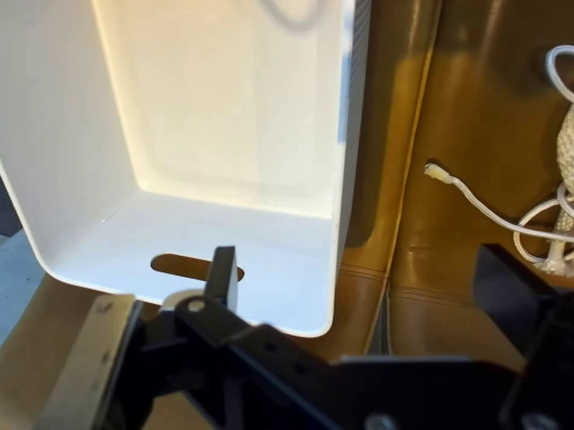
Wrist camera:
<question>Compare the depth of point x=432, y=32 and the box located at x=231, y=119. Which is farther?</question>
<answer>the box located at x=231, y=119</answer>
<question>What's the spatial distance between the box located at x=231, y=119 and point x=309, y=21 (cm)?</question>
<answer>12.4 cm</answer>
<question>Now determine: point x=415, y=239 or point x=502, y=130, which is farther from the camera?</question>
<answer>point x=415, y=239</answer>
<question>am i right that point x=484, y=60 is further from camera than point x=210, y=251
(yes/no)</question>
<answer>no</answer>
<question>the depth at point x=487, y=138 (cm)?</question>
<answer>40.5 cm</answer>
